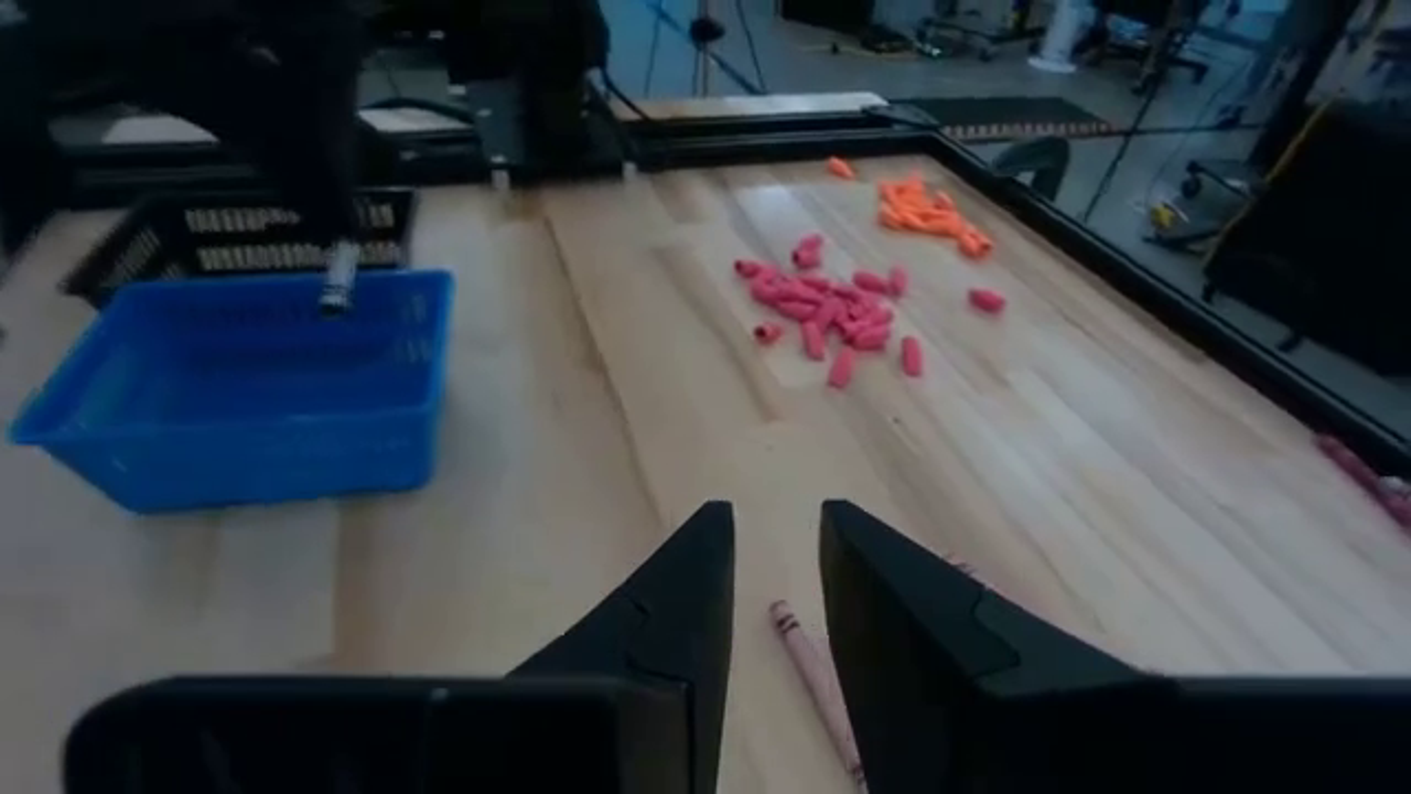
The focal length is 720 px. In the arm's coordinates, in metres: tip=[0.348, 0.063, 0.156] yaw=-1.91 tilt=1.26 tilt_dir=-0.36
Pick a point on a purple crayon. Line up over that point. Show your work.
Purple crayon: at (812, 673)
Where the gripper would land: below the image
Offset right in the image ≈ 0.038 m
Offset up in the image ≈ 0.074 m
Image right, in the arm's axes = (cos(yaw), sin(yaw)) = (cos(-1.91), sin(-1.91)) = (-0.333, -0.943)
Image up, in the arm's axes = (-sin(yaw), cos(yaw)) = (0.943, -0.333)
Move = offset right × image right + offset up × image up = 0.038 × (-0.333, -0.943) + 0.074 × (0.943, -0.333) = (0.057, -0.060) m
Goal = tip + move = (0.348, 0.063) + (0.057, -0.060) = (0.405, 0.003) m
Distance to move = √(0.057² + (-0.060)²) = 0.083 m
Lined up to begin with (within 0.02 m)? 0.083 ≥ 0.02, so no
